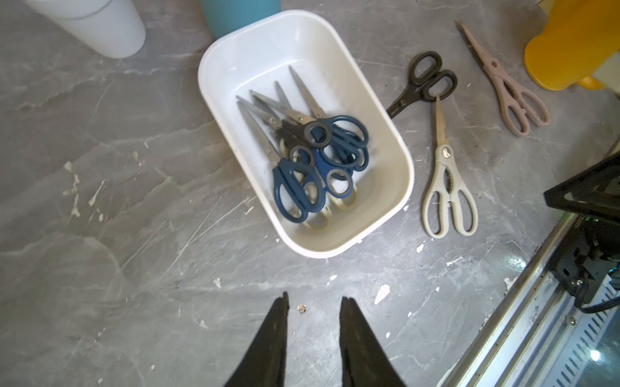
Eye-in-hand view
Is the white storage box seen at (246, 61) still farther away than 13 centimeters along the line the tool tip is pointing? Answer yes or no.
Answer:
Yes
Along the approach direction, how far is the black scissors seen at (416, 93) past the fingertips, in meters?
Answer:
Approximately 0.286 meters
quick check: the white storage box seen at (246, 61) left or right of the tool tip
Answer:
Left
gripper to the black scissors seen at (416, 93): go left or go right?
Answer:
Right
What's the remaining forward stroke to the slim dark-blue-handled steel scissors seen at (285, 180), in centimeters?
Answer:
Approximately 16.9 centimeters
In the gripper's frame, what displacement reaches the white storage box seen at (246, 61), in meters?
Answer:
Left by 0.079 meters, up by 0.098 meters and forward by 0.243 meters
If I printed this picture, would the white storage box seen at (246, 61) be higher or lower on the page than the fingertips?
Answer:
Higher
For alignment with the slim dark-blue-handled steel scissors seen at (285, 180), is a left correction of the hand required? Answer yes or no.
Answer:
Yes
